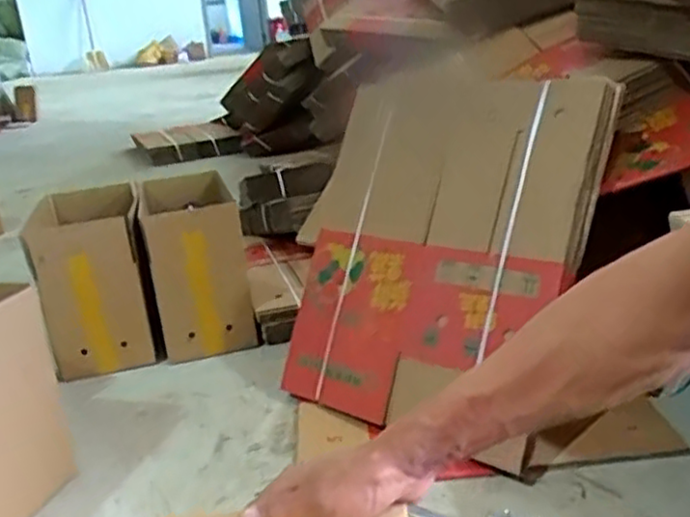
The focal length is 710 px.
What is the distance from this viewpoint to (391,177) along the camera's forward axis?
1358 mm

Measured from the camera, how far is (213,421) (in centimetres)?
132.3

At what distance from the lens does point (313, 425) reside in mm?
1244

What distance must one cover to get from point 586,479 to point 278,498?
68.5cm

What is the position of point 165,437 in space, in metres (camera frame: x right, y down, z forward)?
(-0.331, 0.330, 1.304)

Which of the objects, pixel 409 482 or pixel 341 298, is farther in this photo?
pixel 341 298

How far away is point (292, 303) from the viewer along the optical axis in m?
1.658

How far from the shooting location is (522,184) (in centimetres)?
112.8

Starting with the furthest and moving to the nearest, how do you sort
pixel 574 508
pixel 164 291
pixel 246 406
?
pixel 164 291 > pixel 246 406 > pixel 574 508

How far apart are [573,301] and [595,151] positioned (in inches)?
24.86

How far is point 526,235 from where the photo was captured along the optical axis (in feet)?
3.643

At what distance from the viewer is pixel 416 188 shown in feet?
4.479

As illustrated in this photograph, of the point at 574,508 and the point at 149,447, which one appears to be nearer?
the point at 574,508

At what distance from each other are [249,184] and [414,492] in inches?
63.45

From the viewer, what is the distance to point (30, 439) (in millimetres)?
1260

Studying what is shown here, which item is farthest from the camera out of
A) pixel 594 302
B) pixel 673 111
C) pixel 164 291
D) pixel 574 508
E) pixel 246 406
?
pixel 164 291

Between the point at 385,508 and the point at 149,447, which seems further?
the point at 149,447

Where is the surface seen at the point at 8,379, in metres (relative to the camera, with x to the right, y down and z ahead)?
(-0.531, 0.191, 1.114)

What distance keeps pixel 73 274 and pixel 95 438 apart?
0.364 m

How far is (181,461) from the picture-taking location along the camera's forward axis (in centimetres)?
120.4

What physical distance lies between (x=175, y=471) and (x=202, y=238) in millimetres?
573

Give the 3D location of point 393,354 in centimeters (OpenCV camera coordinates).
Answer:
(8.6, 17.0, 125.3)

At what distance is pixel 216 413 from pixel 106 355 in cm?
38.7
